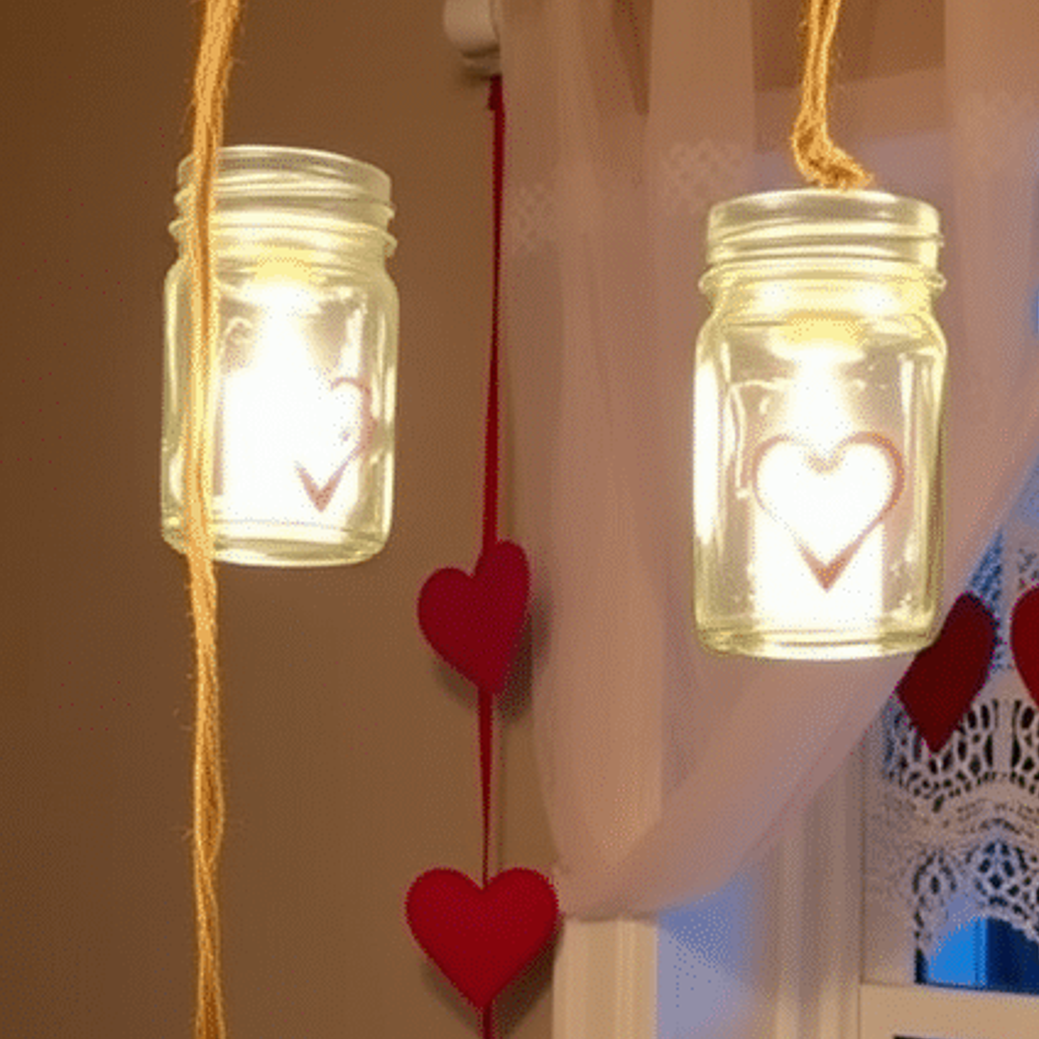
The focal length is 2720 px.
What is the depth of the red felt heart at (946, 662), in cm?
199.8
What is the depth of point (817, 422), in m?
0.928
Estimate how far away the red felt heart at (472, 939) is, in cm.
213.3
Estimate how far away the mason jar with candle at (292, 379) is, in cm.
111.9
